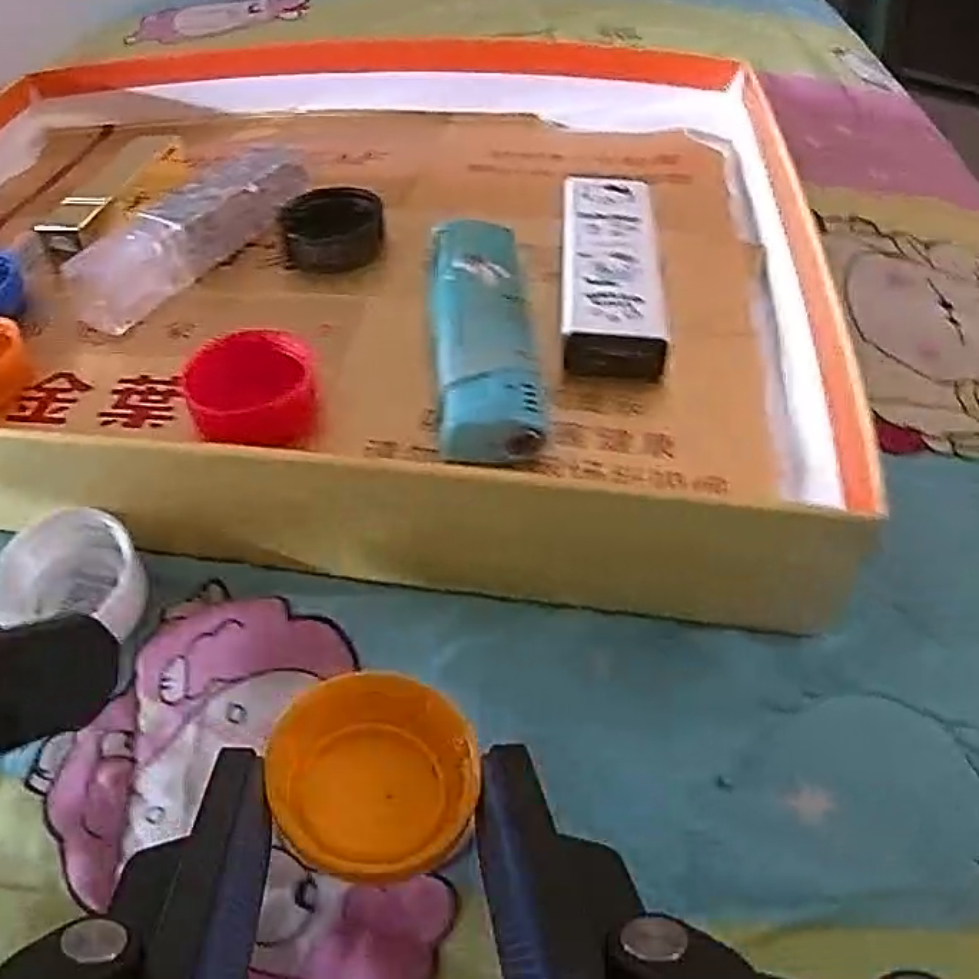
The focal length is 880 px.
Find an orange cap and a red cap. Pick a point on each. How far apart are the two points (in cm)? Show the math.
Orange cap: pixel (374, 769), depth ≈ 12.2 cm
Red cap: pixel (246, 381), depth ≈ 20.2 cm
Gap across the image ≈ 7.6 cm
Depth gap = 20.2 − 12.2 = 8.0 cm
Distance = √(gap across the image² + depth gap²) = √(7.6² + 8.0²) = 11.0 cm
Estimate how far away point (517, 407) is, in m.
0.18
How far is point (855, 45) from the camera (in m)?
0.39
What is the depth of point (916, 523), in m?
0.17
